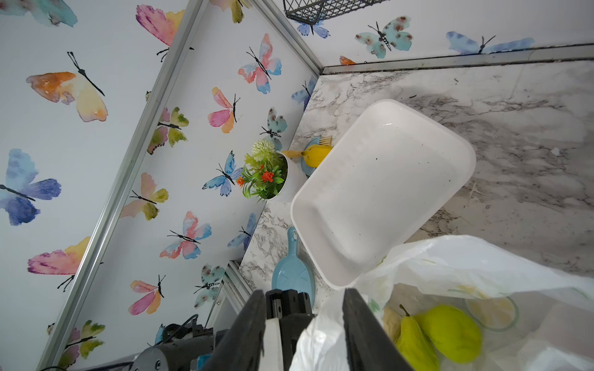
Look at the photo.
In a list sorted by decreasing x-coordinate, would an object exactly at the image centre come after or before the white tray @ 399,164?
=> after
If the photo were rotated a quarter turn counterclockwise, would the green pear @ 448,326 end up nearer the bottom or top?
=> top
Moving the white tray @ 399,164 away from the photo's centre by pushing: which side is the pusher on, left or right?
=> left
